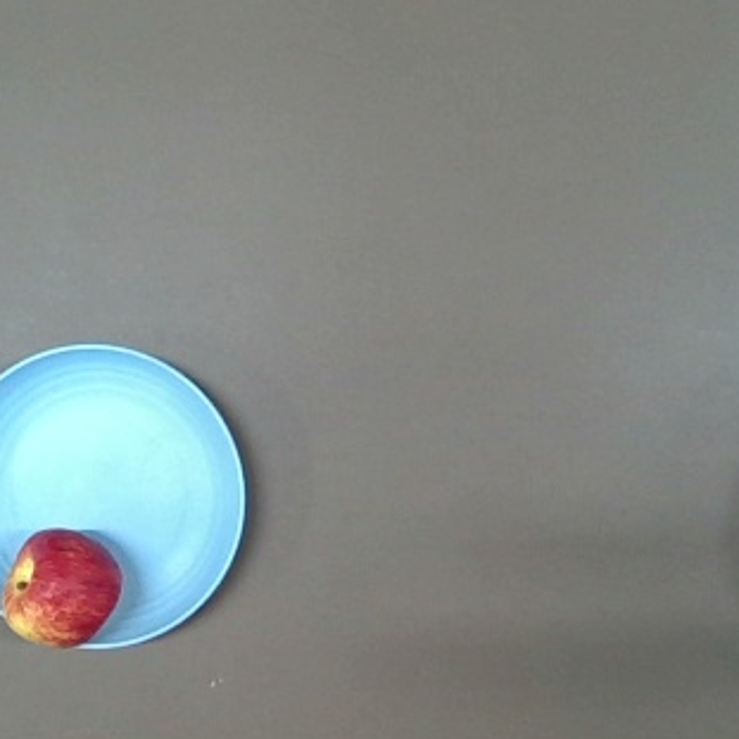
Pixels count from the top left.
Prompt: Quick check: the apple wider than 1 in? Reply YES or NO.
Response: YES

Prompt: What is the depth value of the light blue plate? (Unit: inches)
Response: 24.2 in

